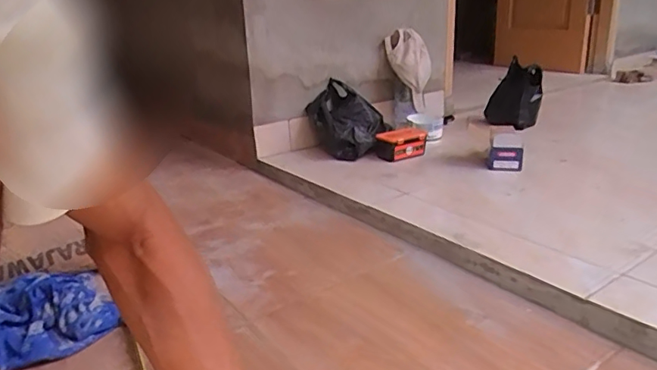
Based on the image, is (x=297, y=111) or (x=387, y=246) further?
(x=297, y=111)

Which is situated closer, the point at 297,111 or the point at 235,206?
the point at 235,206

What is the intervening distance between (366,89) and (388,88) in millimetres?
130

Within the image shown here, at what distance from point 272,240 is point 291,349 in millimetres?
414

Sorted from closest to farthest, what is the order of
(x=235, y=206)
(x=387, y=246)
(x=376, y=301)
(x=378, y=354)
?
(x=378, y=354) → (x=376, y=301) → (x=387, y=246) → (x=235, y=206)

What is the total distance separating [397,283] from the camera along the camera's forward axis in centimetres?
92.5

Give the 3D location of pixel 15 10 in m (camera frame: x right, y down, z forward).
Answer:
(-0.129, -0.072, 0.214)

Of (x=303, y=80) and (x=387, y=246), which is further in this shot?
(x=303, y=80)

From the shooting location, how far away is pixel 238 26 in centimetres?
145.2

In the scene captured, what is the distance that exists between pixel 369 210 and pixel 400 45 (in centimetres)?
73.6

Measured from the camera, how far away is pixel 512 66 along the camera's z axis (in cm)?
186.2

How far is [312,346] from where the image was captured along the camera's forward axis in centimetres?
76.8

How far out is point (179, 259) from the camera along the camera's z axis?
411mm

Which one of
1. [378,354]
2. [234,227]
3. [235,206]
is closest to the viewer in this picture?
[378,354]

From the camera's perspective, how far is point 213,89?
1.644m

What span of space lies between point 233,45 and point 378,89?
0.540m

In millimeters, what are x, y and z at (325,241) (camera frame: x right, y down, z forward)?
(-7, 123, 1128)

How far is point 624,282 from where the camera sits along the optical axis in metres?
0.820

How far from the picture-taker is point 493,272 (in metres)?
0.914

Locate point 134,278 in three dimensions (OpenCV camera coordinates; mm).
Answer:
(-151, 73, 403)

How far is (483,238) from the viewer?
997 millimetres

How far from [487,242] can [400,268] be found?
0.171m

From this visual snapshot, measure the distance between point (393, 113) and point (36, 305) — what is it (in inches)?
49.97
